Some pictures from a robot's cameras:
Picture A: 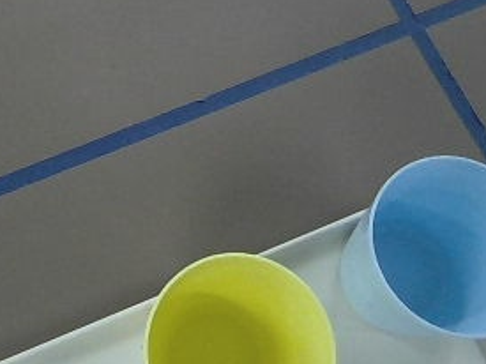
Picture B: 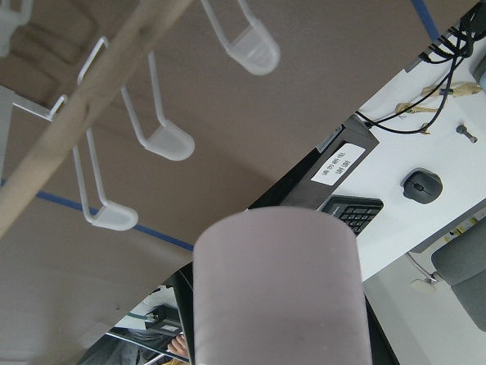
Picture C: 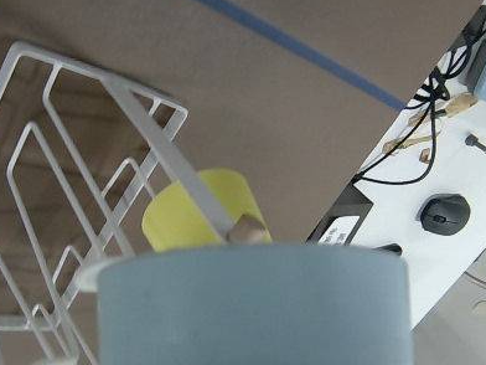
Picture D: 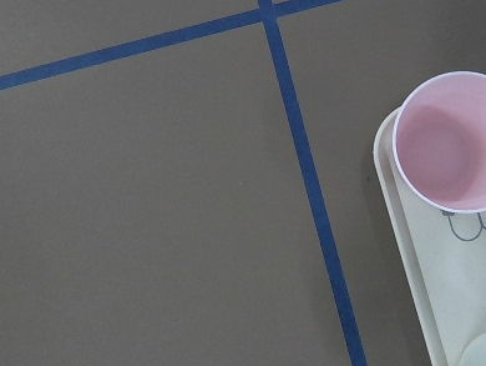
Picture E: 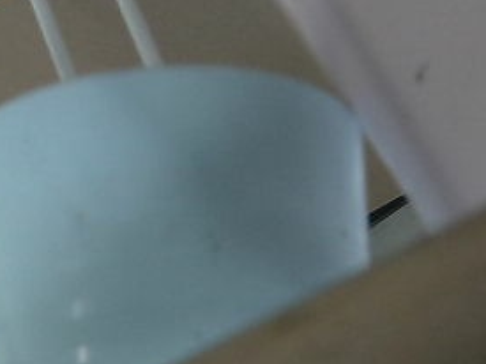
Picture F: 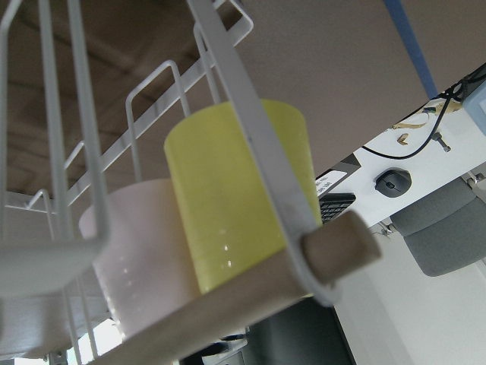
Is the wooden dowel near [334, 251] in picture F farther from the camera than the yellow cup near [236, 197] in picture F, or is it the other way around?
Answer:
The yellow cup
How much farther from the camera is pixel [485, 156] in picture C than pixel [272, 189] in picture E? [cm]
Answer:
84.0 centimeters
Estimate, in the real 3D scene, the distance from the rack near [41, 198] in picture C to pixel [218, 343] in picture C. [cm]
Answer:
33.3 centimeters
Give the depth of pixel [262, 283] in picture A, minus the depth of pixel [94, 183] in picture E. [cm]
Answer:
27.7 centimeters
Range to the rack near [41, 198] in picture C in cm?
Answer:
40.4 centimeters
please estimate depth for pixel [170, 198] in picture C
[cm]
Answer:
34.4 centimeters
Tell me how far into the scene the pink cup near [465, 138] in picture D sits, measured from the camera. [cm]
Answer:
37.7 centimeters
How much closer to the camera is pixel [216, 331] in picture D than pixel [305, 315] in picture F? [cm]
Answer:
12.0 centimeters
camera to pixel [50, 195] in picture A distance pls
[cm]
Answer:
42.7 centimeters
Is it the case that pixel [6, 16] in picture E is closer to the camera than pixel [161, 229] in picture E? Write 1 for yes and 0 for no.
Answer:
0
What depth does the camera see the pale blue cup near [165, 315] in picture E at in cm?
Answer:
9.5 centimeters
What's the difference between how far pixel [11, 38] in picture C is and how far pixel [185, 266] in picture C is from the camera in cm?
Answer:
21.9 centimeters
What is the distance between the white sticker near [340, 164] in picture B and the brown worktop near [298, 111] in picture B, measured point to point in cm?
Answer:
17.5 centimeters
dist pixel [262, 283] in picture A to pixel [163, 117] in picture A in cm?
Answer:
12.1 centimeters
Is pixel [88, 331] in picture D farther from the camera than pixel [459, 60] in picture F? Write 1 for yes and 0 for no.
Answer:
1
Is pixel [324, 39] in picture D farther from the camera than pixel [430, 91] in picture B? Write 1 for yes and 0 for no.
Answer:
0
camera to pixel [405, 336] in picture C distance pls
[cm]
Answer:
12.3 centimeters
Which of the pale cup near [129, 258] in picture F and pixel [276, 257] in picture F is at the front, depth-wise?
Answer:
Pixel [276, 257] in picture F
